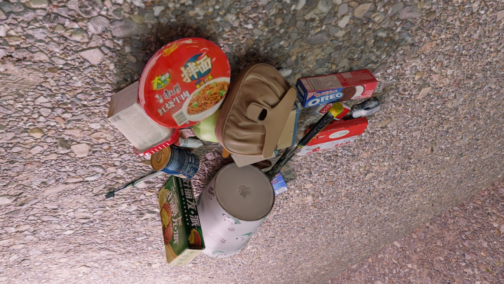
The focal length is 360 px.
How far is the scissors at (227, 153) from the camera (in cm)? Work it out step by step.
Opposite edges: (222, 151), (274, 156)
Actual span parallel to the image plane ≈ 15.8 cm
Span in the image = sqrt((274 - 222)^2 + (156 - 151)^2) = 52 px
Depth = focal length * actual span / span in the image = 360 * 15.8 / 52 = 109.4 cm
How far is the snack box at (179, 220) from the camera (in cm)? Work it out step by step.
Opposite edges: (173, 175), (187, 264)
Actual span parallel to the image plane ≈ 26.0 cm
Span in the image = sqrt((187 - 173)^2 + (264 - 175)^2) = 90 px
Depth = focal length * actual span / span in the image = 360 * 26.0 / 90 = 104.0 cm
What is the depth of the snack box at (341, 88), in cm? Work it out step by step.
Opposite edges: (297, 93), (377, 82)
Actual span parallel to the image plane ≈ 20.9 cm
Span in the image = sqrt((377 - 297)^2 + (93 - 82)^2) = 81 px
Depth = focal length * actual span / span in the image = 360 * 20.9 / 81 = 92.9 cm
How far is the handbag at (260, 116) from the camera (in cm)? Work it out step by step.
Opposite edges: (273, 66), (235, 154)
Actual span parallel to the image plane ≈ 20.7 cm
Span in the image = sqrt((273 - 235)^2 + (154 - 66)^2) = 96 px
Depth = focal length * actual span / span in the image = 360 * 20.7 / 96 = 77.6 cm
